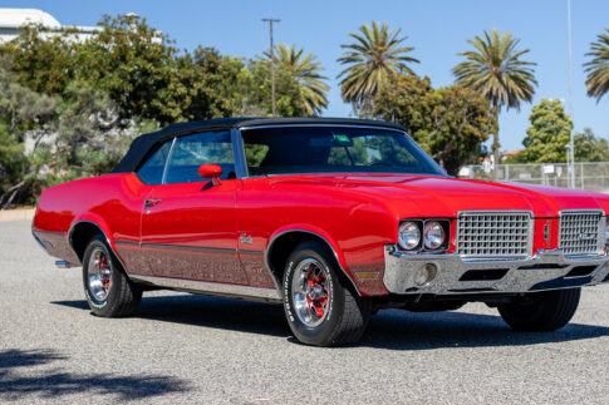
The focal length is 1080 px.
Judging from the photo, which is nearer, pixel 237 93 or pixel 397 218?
pixel 397 218

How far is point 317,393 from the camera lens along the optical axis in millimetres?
5878

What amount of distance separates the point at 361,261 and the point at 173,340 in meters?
1.93

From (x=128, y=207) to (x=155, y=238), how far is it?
0.56 meters

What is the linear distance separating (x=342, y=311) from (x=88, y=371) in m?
1.64

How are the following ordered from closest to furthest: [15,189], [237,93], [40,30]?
[15,189] < [40,30] < [237,93]

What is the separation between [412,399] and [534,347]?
2.06 metres

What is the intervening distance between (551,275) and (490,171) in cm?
6783

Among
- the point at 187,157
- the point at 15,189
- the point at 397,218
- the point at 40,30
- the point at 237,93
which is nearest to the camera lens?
the point at 397,218

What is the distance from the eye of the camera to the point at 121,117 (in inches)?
1951

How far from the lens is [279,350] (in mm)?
7411

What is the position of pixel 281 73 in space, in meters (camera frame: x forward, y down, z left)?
(79.34, -9.50, 1.66)

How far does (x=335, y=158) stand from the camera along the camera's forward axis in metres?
8.25

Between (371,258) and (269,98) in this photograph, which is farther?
(269,98)

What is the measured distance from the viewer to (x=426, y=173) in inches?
327

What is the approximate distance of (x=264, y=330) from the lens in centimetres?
857

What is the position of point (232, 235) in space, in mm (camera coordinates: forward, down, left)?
(7923, 237, 520)

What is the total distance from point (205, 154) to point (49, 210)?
2.33 m

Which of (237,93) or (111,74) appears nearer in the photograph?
(111,74)

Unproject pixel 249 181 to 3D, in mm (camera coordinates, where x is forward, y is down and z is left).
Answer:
(8000, -158, 407)

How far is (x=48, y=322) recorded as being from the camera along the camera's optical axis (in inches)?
367

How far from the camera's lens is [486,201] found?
6983 mm

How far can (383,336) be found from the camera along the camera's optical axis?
8.08 meters
